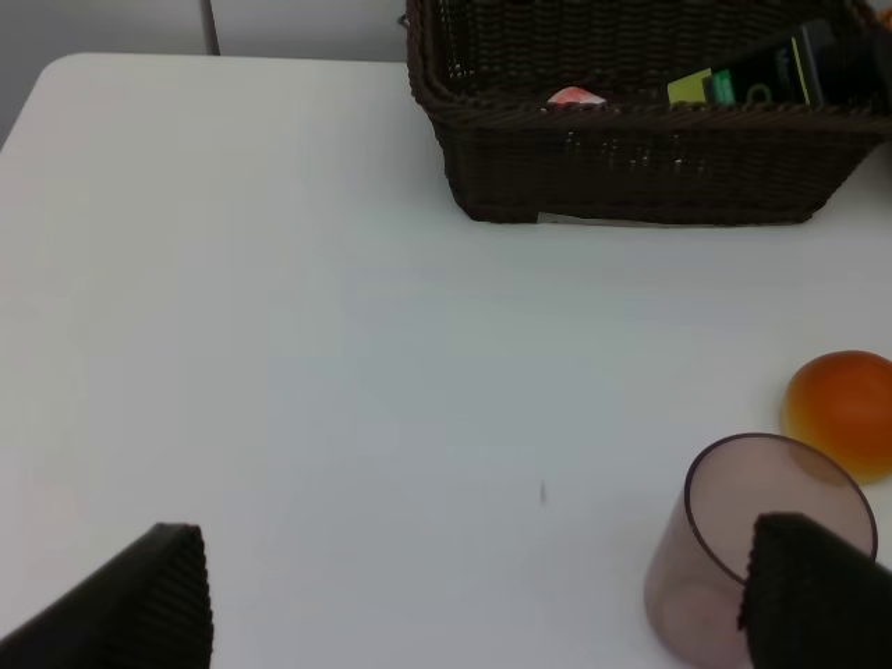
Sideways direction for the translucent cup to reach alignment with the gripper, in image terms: left.
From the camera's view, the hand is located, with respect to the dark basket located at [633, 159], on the left.
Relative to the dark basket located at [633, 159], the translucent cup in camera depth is closer.
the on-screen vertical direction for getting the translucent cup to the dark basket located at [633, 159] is up
